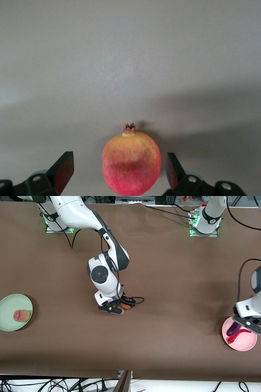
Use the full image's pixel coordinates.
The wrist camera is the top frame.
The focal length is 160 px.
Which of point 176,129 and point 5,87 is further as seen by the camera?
point 5,87

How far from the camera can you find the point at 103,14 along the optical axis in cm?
23.3

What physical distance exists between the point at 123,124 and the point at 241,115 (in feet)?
0.528

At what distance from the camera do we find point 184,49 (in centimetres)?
21.1

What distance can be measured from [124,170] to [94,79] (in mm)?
140

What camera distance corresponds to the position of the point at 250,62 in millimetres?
194

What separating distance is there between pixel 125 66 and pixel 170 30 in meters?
0.079

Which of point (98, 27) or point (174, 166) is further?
point (98, 27)

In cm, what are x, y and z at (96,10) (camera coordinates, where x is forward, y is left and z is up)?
(23.5, 5.3, 13.2)

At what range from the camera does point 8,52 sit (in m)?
0.280

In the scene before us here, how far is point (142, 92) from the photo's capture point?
0.758 feet

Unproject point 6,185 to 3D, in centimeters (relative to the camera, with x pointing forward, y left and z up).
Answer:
(9.9, 7.9, -5.5)

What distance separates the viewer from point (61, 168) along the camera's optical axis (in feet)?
0.408

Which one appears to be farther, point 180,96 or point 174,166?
point 180,96

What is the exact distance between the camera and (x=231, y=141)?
20.8cm

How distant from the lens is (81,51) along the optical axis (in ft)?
0.810

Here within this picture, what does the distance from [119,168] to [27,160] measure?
0.723 feet
